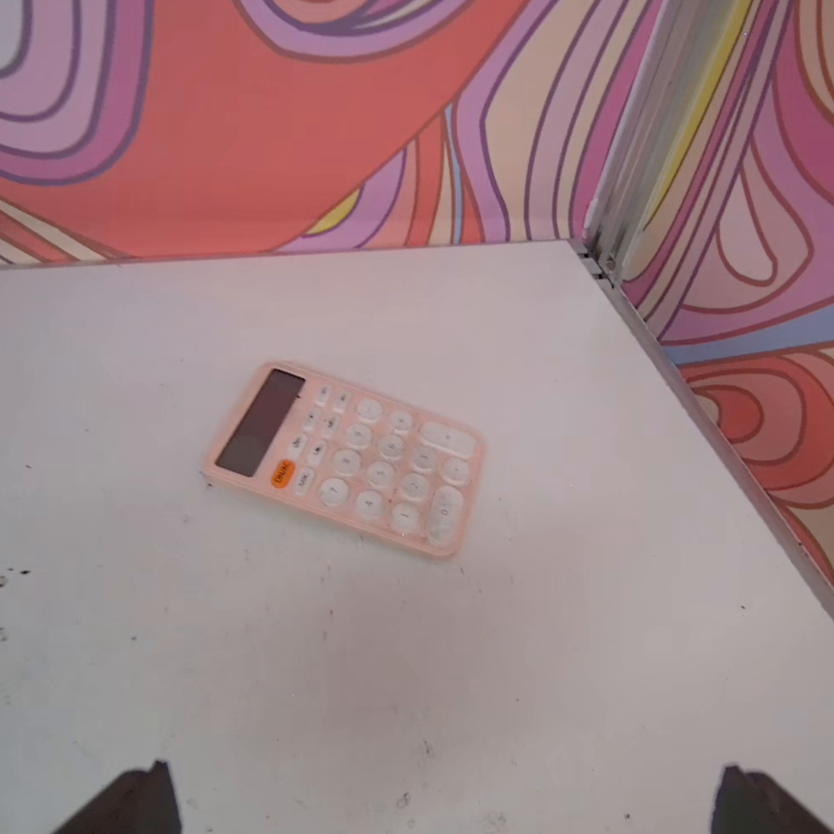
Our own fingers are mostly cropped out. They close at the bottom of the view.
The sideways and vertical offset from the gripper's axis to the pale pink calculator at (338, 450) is 6.7 centimeters left and 3.8 centimeters down.
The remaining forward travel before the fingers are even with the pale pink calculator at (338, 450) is 22.6 centimeters.
